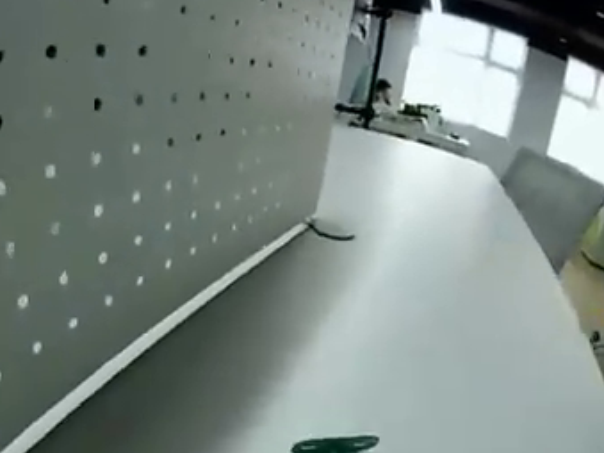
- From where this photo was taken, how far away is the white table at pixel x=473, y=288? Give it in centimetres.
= 37.9
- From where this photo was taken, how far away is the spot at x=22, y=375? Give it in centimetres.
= 13.0
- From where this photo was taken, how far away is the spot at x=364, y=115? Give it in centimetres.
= 200.8
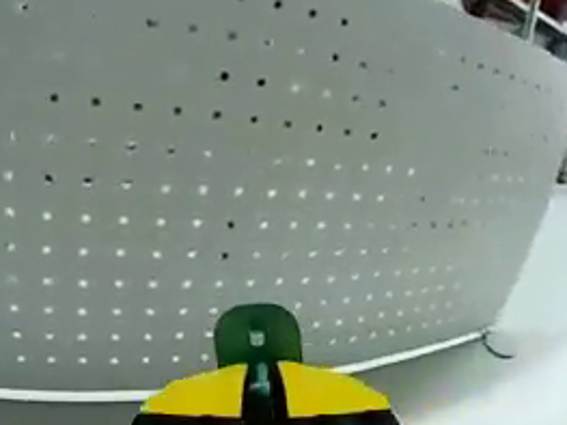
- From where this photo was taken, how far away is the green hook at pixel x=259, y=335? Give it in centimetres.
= 11.9
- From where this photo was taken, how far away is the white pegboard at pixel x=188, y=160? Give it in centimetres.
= 29.2
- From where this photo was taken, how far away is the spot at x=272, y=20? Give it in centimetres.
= 27.2
